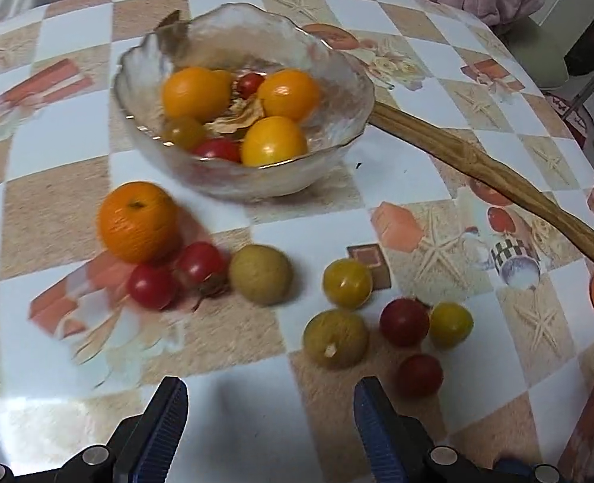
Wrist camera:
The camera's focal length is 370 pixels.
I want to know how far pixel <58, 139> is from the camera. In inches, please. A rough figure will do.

7 inches.

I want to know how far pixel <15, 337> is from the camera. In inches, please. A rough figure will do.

5 inches.

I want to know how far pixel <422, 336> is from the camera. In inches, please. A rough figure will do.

6 inches.

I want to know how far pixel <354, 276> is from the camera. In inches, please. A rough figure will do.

6 inches.

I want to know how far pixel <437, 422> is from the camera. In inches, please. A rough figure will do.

6 inches.

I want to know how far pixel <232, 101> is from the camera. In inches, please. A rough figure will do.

7 inches.

